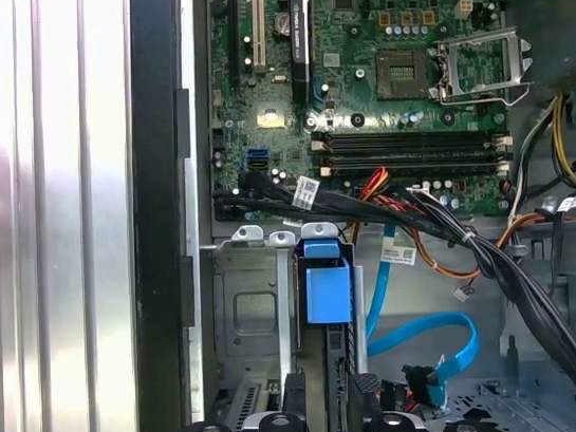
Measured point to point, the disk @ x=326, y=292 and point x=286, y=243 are 3.0 cm apart.
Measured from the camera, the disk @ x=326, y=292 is 20.0 cm away.
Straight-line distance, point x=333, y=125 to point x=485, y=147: 12.5 cm.
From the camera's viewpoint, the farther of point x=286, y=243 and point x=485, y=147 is point x=485, y=147.
